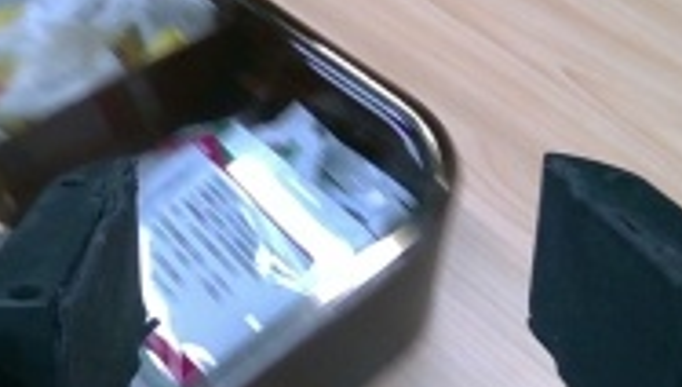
Find the depth of point (136, 45). Measure in centimeters. Reply in plain English.
Answer:
Around 29.8 cm.
What's the z-distance of point (643, 1) from the camera (centimeters)? Reply in plain English.
Answer:
Point (643, 1) sits about 39.2 cm away.
Camera-to-point (275, 198) range (centimeters)? Reply in plain English.
Answer:
The depth is 23.4 cm.
closer to camera: point (56, 125) or point (680, 140)? Reply in plain English.
Answer:
That would be point (56, 125).
Would you say point (632, 319) lies more than 3.6 cm from where the camera is? Return a boolean.
Answer:
True
